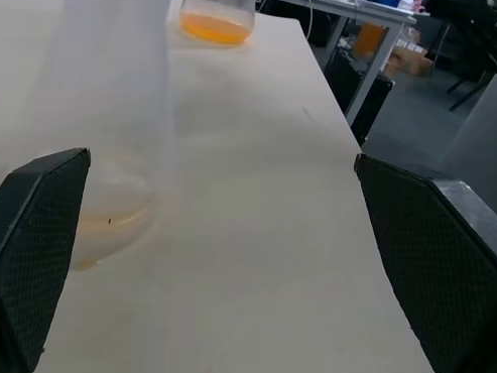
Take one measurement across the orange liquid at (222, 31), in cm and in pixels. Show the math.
Real size ≈ 9.4 cm
Edge pixels: (180, 22), (247, 37)
Size in the image = √((247 − 180)² + (37 − 22)²) = 69 px
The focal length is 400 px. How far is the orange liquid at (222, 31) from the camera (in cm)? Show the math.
Depth = focal length × real size / size in the image = 400 × 9.4 / 69 = 54.5 cm
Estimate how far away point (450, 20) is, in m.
0.34
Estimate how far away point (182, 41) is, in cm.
51.2
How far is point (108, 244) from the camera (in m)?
0.21
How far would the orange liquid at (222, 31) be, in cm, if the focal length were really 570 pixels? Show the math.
Depth = focal length × real size / size in the image = 570 × 9.4 / 69 = 77.7 cm
